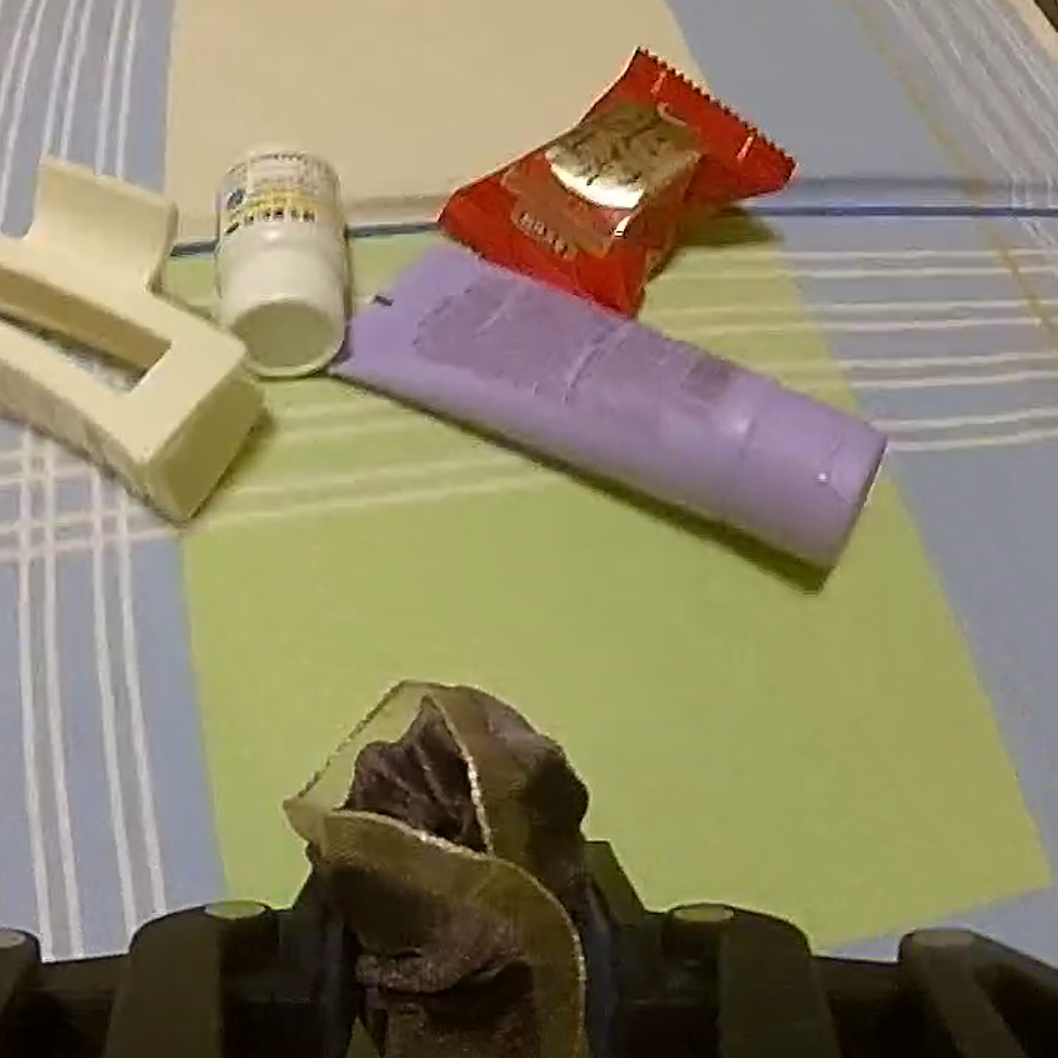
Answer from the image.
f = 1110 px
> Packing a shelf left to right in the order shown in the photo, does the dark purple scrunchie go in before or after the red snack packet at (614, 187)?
before
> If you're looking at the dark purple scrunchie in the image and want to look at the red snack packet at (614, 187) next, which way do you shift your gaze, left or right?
right
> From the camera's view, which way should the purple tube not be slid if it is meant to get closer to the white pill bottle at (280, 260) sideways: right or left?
right
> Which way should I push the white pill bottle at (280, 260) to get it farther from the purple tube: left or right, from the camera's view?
left
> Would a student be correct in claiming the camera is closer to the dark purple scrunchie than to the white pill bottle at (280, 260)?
yes
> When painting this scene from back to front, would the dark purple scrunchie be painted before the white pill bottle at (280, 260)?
no
